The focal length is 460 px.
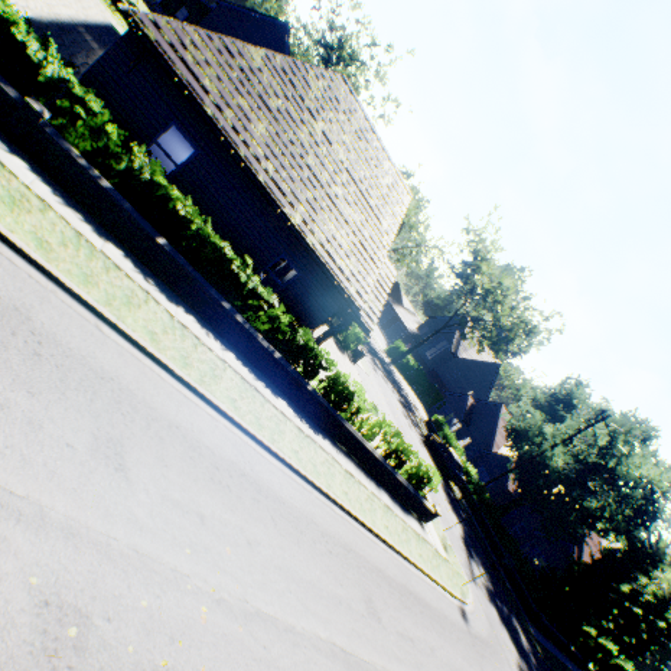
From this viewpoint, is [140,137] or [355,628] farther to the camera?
[140,137]

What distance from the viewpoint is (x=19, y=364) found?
6.35 meters

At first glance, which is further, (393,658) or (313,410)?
(313,410)

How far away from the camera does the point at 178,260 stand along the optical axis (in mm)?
12088

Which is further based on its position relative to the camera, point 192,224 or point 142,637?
point 192,224

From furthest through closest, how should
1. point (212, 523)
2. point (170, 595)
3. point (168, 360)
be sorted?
point (168, 360) → point (212, 523) → point (170, 595)

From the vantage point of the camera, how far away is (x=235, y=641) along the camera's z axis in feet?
21.6

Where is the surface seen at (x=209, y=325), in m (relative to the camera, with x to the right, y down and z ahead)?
(-3.61, -0.26, 13.10)

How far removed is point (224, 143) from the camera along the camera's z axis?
43.8 feet

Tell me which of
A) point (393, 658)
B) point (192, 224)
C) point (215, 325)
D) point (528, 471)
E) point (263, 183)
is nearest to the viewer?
point (393, 658)

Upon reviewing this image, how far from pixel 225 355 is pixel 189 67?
7765 mm

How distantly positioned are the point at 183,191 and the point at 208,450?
28.2 feet

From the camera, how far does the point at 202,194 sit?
47.0 feet

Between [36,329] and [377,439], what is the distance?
18.5m

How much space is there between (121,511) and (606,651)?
4381 centimetres

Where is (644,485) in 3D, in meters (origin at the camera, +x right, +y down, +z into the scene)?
(21.56, 10.59, 32.62)

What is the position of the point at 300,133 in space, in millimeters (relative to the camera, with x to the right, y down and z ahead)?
(-1200, -6696, 15934)

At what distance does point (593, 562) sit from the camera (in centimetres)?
3164

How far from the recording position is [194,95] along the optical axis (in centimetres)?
1278

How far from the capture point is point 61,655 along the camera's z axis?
4.41 meters

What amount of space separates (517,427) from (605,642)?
724 inches

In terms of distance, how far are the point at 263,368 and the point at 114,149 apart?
23.2 feet

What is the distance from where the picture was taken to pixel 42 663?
13.8 ft
